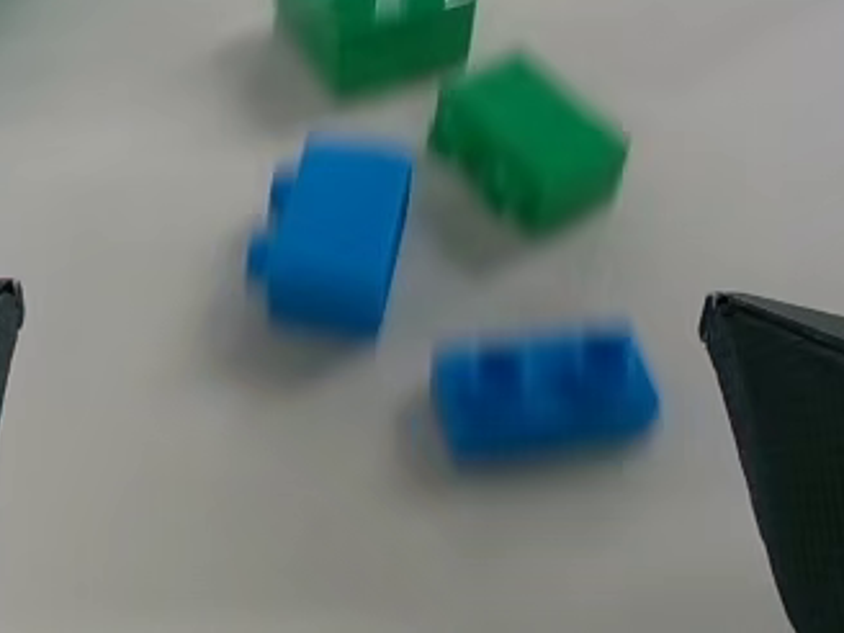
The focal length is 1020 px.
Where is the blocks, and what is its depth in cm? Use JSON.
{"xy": [333, 232], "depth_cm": 17.2}
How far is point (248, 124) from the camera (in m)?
0.202
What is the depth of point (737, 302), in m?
0.098
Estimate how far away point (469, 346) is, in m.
0.160
